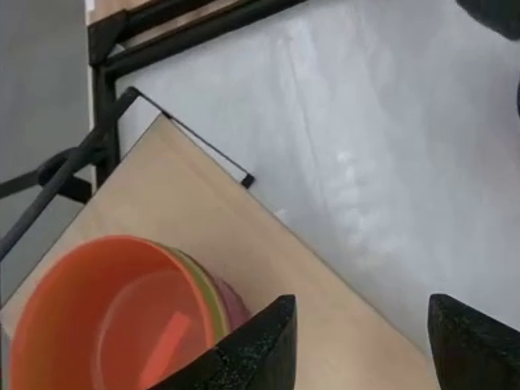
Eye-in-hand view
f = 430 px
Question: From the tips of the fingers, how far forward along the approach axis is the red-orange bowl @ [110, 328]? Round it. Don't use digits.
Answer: Five inches.

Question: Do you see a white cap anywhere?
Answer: No.

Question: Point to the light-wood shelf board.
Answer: [307, 284]

